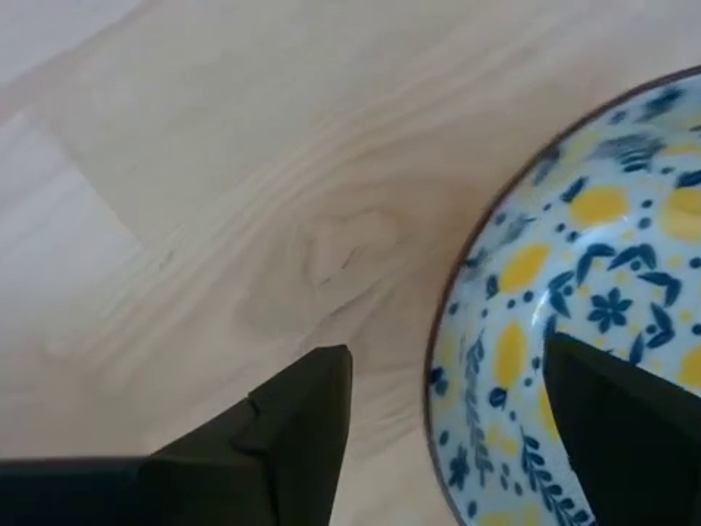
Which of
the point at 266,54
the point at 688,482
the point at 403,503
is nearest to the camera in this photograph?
the point at 688,482

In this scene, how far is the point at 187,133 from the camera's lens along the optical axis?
13.8 cm

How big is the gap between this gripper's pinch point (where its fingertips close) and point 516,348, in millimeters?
39

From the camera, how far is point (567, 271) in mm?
135

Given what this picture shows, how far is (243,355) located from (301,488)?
85mm

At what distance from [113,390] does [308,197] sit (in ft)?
0.282

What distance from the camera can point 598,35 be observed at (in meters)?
0.133

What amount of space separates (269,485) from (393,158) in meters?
0.102

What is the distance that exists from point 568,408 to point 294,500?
0.180ft

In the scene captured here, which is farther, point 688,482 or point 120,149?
point 120,149

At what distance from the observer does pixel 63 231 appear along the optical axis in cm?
14.4

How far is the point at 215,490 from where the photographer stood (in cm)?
4.8

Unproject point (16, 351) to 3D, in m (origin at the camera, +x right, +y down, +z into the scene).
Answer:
(-0.099, 0.027, 0.151)

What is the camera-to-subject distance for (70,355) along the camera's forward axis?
15.2 cm

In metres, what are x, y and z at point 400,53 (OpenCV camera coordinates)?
(0.015, -0.060, 0.134)

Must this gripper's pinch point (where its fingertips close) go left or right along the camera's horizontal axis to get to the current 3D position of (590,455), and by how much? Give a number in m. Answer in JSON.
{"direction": "right", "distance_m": 0.022}

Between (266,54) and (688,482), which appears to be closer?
(688,482)

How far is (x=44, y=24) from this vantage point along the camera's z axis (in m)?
0.132

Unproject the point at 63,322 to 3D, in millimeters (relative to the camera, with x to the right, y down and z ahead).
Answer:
(-85, 18, 149)

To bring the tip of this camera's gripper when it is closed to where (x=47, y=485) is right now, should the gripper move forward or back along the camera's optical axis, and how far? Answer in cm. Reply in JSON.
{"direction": "back", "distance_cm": 6.9}

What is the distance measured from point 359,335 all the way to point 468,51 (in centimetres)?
9.1

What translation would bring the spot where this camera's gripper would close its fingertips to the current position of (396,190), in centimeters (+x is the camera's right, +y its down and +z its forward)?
(-0.7, -4.2, 3.4)

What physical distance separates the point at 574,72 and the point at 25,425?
20.0cm

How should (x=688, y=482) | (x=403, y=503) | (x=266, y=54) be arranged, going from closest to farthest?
(x=688, y=482)
(x=266, y=54)
(x=403, y=503)

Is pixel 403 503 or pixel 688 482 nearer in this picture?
pixel 688 482

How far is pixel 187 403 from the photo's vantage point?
0.510 feet

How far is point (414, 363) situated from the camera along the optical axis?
0.154 metres
